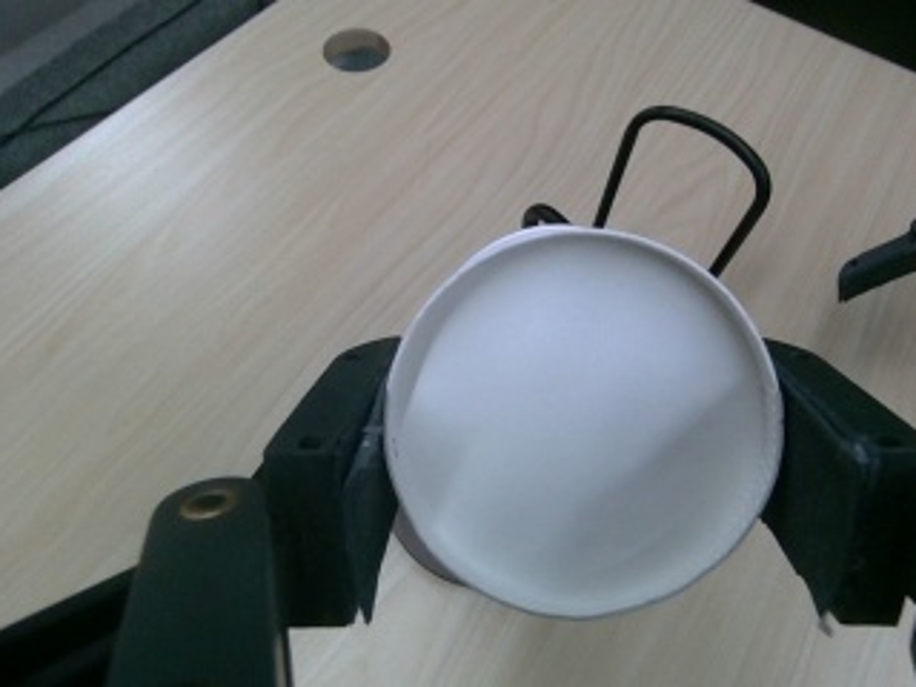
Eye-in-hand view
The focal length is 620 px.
open gripper how much for the white cup?
=> 5.2 centimetres
The white cup — depth?
=> 8.5 centimetres
